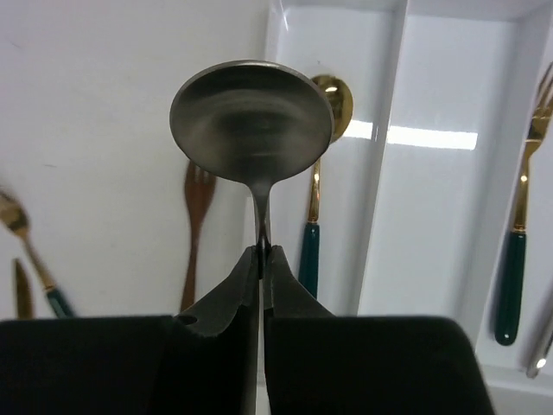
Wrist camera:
The surface at (x=416, y=130) — depth?
A. 4 in B. 2 in C. 9 in
C. 9 in
Which has the larger distance to the camera, the surface at (x=173, y=253) or the surface at (x=485, y=70)?
A. the surface at (x=173, y=253) B. the surface at (x=485, y=70)
A. the surface at (x=173, y=253)
What's the range from the camera to the surface at (x=296, y=390)? Use inches. No need to be exact.
1 in
Is the surface at (x=329, y=264) at less than 4 in from the camera?
A. Yes B. No
B. No
Quick one: depth of the surface at (x=371, y=37)?
A. 4 in B. 6 in C. 9 in D. 3 in
C. 9 in
Quick check: how far is the surface at (x=209, y=48) from the surface at (x=416, y=130)?
A. 3 in B. 6 in
B. 6 in
What is the depth value of the surface at (x=209, y=48)?
A. 6 in B. 9 in
B. 9 in
